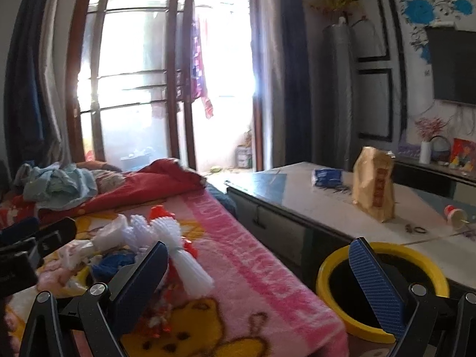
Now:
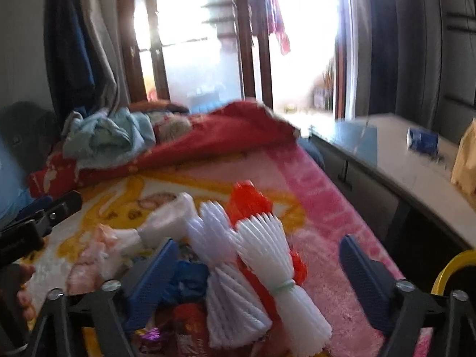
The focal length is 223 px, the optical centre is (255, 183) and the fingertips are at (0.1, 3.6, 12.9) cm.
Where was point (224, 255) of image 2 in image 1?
[144, 240]
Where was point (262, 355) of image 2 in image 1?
[170, 301]
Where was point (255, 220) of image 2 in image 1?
[161, 219]
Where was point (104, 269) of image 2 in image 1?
[68, 263]
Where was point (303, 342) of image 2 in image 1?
[191, 284]
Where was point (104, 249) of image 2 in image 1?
[68, 250]
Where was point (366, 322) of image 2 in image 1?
[244, 283]
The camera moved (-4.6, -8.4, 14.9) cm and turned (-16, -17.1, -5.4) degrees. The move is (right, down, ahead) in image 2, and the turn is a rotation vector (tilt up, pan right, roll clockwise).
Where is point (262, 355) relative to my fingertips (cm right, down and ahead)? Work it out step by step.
Match in image 1: (170, 301)
Lens distortion: too large to triangulate
Estimated depth ≈ 15.8 cm
Right of the camera ≈ 0.6 cm
Down from the camera ≈ 15.7 cm
Offset = (right, down, depth) - fingertips = (0.6, 15.7, 15.8) - (0.1, 3.6, 12.9) = (0.5, 12.1, 2.9) cm
Between the fingers? no
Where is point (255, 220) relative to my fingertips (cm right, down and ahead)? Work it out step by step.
Match in image 1: (161, 219)
Lens distortion: small
With the camera's turn undone = (161, 219) rotated by (16, 17.1, 5.4) degrees = (233, 150)
Parallax in y = 150 - 220 = -70 px
Pixels from centre = 150 - 183 = -33 px
Depth = (focal length * move down - pixels from centre * move ahead) / parallax = (223 * (-8.4) - (-33) * 14.9) / (-70) = (-1873.2 - (-491.7)) / (-70) = -1381.5 / (-70) = 19.7 cm
Right of the camera = (x - centre x) * depth / focal length = (255 - 255) * 19.7 / 223 = 0.0 cm
Down from the camera = (y - centre y) * depth / focal length = (220 - 183) * 19.7 / 223 = 3.3 cm
Offset = (right, down, depth) - fingertips = (0.0, 3.3, 19.7) - (0.1, 3.6, 12.9) = (-0.1, -0.3, 6.8) cm
Between the fingers? no
